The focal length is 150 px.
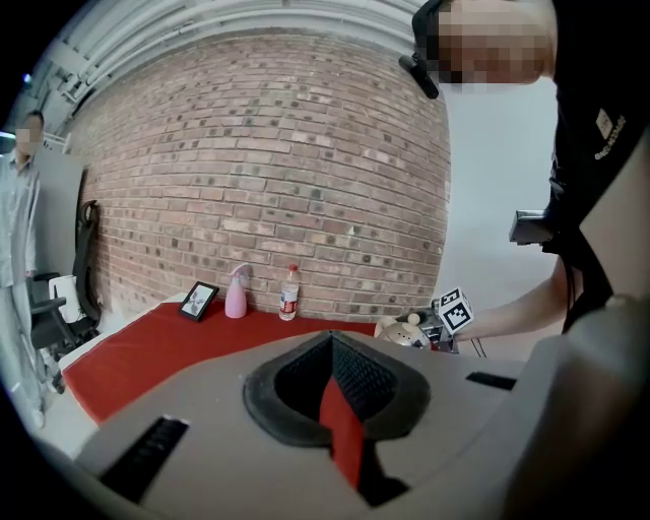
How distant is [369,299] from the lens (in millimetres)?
681

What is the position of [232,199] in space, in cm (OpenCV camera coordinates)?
(-38.4, -23.1, 54.0)

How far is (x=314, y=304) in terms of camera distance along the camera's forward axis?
649 mm

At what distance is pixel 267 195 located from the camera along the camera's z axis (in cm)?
56.0

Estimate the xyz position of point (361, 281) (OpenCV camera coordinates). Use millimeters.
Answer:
(150, 111, 664)

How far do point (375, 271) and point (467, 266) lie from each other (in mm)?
445

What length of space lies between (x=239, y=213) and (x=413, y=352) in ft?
2.188

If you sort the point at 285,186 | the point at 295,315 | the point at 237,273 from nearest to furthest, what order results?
the point at 237,273 → the point at 285,186 → the point at 295,315

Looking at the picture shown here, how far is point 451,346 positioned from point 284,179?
2.509 ft

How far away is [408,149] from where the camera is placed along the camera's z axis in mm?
605

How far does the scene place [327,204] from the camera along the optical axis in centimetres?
59.7

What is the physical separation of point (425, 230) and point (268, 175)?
0.751 m

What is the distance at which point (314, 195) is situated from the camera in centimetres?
58.5

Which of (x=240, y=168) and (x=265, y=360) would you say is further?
(x=240, y=168)

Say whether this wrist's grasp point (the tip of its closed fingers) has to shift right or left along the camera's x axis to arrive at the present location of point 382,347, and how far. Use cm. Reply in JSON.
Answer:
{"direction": "right", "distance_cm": 2.6}

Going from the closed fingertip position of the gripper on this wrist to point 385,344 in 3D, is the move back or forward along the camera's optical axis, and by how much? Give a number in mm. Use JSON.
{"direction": "back", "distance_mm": 23}

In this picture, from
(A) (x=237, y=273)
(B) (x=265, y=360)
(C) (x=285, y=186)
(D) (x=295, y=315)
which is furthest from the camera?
(D) (x=295, y=315)

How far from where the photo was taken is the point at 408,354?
0.072 m

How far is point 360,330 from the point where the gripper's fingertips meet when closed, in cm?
58.4

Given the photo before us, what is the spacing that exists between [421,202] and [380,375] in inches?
31.49

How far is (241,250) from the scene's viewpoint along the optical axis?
0.575 metres

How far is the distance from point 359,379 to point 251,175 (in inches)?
27.23

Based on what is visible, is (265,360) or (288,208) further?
(288,208)

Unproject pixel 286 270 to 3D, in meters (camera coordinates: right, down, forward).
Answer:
(-0.164, 0.057, 0.612)

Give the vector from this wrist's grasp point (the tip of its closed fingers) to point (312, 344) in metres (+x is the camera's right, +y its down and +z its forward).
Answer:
(-0.017, 0.002, -0.022)

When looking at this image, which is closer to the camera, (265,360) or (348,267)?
(265,360)

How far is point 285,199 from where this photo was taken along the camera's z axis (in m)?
0.572
